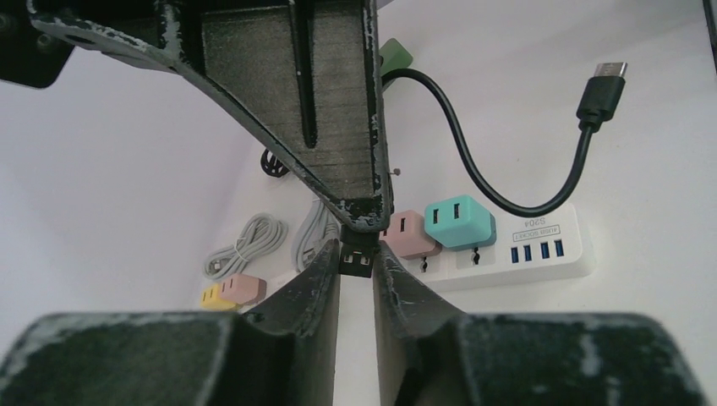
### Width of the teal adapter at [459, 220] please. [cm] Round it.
Best guess: 5 cm.

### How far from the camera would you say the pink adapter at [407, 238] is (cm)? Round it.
It's 29 cm away.

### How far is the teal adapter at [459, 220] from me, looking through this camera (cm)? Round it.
The camera is 26 cm from the teal adapter at [459, 220].

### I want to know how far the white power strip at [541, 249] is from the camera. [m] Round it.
The white power strip at [541, 249] sits about 0.26 m away.

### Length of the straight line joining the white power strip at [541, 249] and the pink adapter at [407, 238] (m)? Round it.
Roughly 0.10 m in a straight line.

